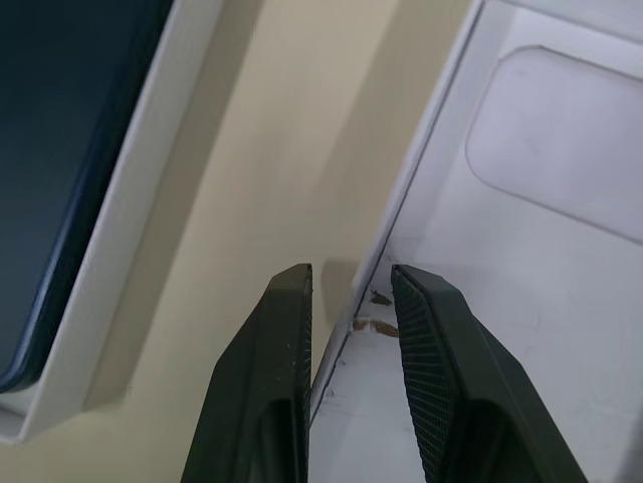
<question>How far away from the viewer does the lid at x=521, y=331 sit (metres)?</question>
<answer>Estimated at 0.102 m.</answer>
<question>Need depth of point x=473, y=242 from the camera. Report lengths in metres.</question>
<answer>Approximately 0.106 m.</answer>
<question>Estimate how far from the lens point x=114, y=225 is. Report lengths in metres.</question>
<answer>Estimated at 0.102 m.</answer>
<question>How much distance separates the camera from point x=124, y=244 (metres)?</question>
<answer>Roughly 0.110 m from the viewpoint.</answer>
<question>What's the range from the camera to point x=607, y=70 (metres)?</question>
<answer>That's 0.106 m.</answer>
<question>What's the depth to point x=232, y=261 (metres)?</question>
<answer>0.116 m or so.</answer>
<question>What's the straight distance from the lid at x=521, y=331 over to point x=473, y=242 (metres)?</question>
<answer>0.026 m or so.</answer>
